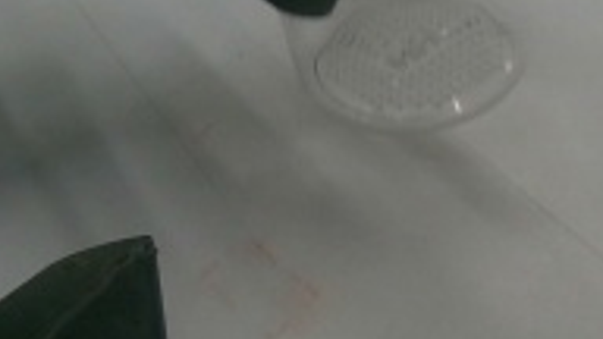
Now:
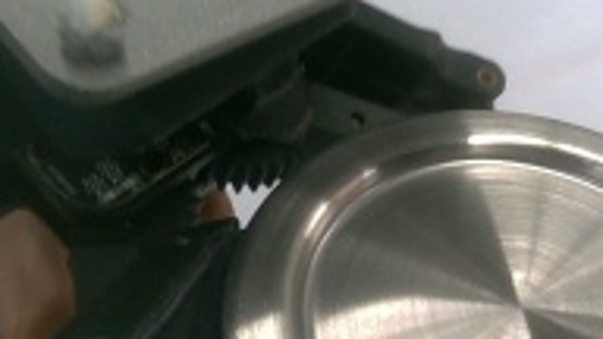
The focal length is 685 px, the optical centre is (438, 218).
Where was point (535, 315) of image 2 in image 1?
out of view
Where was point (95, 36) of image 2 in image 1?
out of view
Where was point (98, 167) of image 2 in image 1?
out of view
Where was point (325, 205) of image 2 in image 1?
out of view
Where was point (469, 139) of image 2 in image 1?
out of view
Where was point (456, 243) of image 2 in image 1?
out of view
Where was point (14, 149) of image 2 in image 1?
out of view
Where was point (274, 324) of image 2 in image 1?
out of view
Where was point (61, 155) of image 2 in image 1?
out of view
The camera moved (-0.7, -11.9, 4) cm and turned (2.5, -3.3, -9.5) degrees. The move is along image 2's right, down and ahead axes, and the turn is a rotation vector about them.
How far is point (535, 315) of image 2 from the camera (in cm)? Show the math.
In image 1: out of view, so can't triangulate
Depth by eye ≈ 8.0 cm
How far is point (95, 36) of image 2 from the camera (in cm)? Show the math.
In image 1: out of view, so can't triangulate
Depth by eye ≈ 6.3 cm
